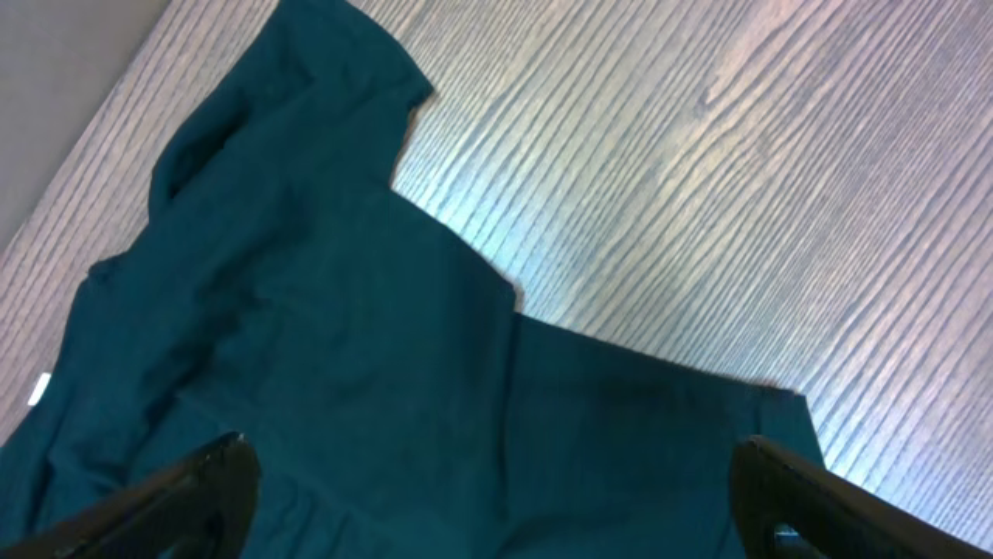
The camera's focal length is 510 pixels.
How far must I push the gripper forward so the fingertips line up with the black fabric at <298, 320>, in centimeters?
24.6 cm forward.
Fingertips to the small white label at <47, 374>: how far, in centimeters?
Estimated at 44.5 cm.
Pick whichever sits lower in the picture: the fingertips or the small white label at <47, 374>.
The fingertips are lower in the picture.
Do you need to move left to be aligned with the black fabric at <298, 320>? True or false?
True.
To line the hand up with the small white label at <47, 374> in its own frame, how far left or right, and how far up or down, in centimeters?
Move the gripper 34.1 cm left and 15.4 cm down.
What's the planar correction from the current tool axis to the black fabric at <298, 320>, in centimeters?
To line the gripper up with the black fabric at <298, 320> in its own frame, it should move 14.2 cm left and 10.9 cm down.
